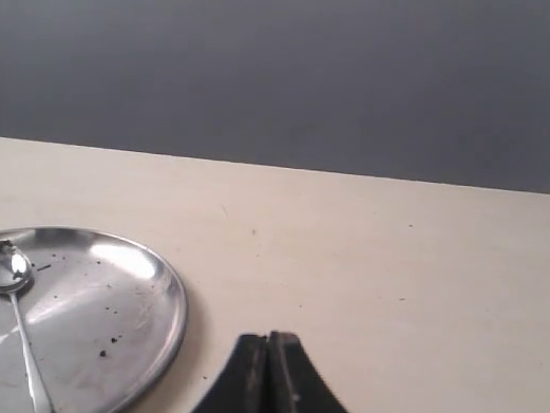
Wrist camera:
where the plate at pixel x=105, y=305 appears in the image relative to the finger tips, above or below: Above
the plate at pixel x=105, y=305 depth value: 16.3 inches
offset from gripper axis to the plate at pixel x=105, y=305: 5.0 inches left, 5.1 inches down
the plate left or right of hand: Left
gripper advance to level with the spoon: 11.7 inches
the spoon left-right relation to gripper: Left
